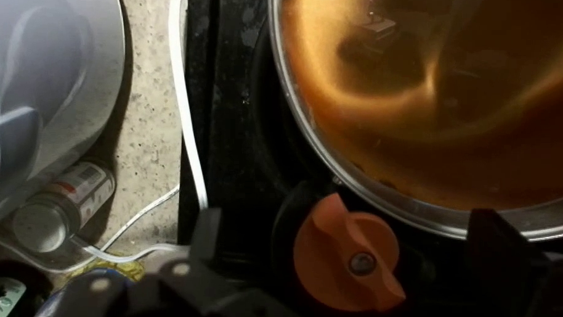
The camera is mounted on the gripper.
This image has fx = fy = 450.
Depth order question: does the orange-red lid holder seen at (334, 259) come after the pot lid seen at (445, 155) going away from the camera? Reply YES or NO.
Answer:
NO
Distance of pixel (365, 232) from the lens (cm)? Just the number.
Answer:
21.4
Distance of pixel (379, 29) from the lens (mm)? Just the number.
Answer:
330
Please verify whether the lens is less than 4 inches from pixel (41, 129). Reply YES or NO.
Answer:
NO
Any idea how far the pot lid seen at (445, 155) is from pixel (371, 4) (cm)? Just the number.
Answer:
12.2
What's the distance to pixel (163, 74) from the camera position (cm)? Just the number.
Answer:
39.3
